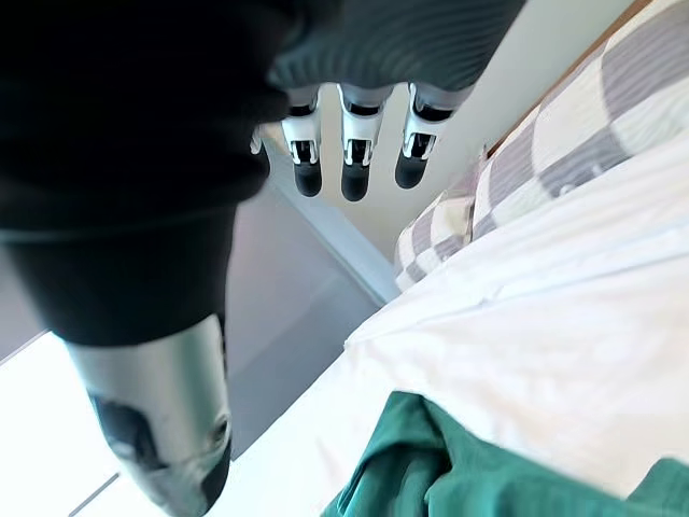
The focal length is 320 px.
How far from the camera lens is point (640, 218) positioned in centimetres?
32.5

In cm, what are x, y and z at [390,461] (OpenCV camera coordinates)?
(3.4, 11.9, 20.3)

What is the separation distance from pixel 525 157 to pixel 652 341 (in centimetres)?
55.5

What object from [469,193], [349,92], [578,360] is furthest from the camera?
[469,193]

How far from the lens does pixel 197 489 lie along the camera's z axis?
0.231 ft

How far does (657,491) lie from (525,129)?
707mm

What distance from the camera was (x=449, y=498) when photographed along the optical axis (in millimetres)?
165

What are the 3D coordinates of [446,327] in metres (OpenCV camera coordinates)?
(0.182, 0.094, 0.534)

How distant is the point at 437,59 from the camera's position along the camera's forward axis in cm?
7.0

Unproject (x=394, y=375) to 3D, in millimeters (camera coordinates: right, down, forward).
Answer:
(100, 177, 551)

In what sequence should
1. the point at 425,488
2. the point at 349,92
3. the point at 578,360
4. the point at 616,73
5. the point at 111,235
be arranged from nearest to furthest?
1. the point at 111,235
2. the point at 349,92
3. the point at 425,488
4. the point at 578,360
5. the point at 616,73

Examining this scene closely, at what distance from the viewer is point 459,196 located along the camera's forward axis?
3.161 feet

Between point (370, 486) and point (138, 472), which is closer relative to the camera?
point (138, 472)

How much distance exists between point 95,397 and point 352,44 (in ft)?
0.270

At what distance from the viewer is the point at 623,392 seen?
206mm

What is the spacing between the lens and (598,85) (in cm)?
49.5

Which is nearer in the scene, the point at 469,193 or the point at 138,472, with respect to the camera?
the point at 138,472

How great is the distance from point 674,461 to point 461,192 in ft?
3.016

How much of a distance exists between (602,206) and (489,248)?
0.243 metres

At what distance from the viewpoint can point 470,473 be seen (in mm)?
170

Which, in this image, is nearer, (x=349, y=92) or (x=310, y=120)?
(x=349, y=92)

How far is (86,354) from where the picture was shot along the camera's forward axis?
0.056 m

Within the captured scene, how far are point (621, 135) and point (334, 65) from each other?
0.597 meters
